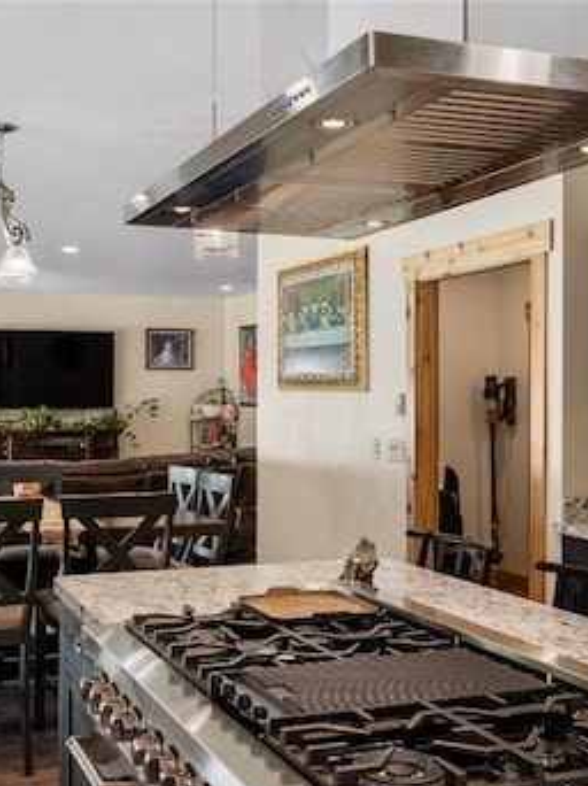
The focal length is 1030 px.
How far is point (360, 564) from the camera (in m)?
2.507
